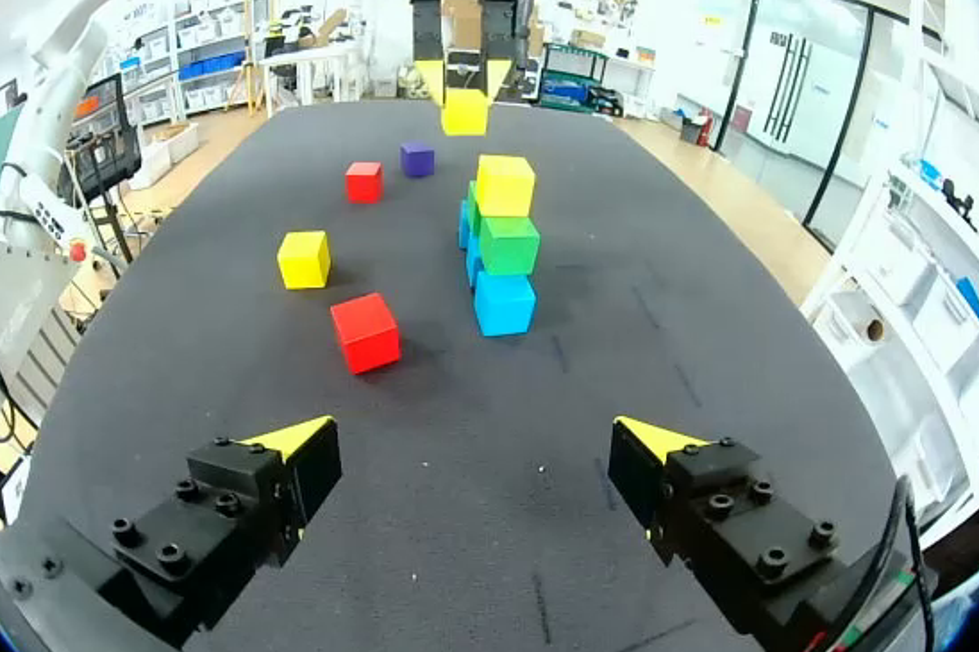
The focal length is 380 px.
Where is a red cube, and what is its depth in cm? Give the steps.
Location: (363, 320)
Edge pixels: (356, 298), (378, 366)
Apparent size = sqrt((378 - 356)^2 + (366 - 298)^2) = 71 px
Physical size: about 4.0 cm
Distance from the camera = focal length * physical size / apparent size = 380 * 4.0 / 71 = 21.4 cm
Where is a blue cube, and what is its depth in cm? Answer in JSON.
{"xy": [502, 302], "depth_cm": 22.3}
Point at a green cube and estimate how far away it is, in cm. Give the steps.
Location: (510, 240)
Edge pixels: (509, 218), (509, 274)
Apparent size = 274 - 218 = 56 px
Physical size: about 3.4 cm
Distance from the camera = focal length * physical size / apparent size = 380 * 3.4 / 56 = 23.1 cm
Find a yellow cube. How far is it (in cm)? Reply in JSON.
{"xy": [304, 254], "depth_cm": 23.3}
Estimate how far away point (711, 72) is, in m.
3.522
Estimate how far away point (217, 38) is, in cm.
259.0
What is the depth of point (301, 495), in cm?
7.2
